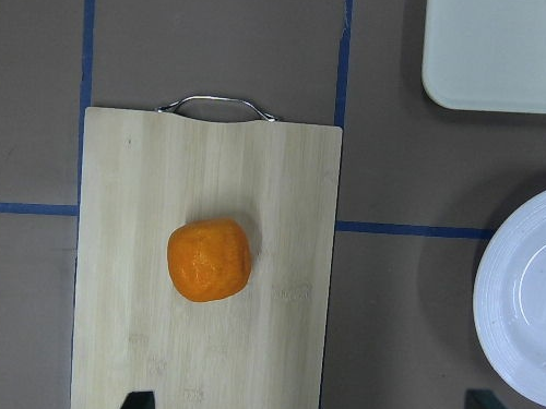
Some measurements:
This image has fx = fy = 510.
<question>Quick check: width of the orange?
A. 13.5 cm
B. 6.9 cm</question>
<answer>B</answer>
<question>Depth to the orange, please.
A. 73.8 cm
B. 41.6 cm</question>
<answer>B</answer>
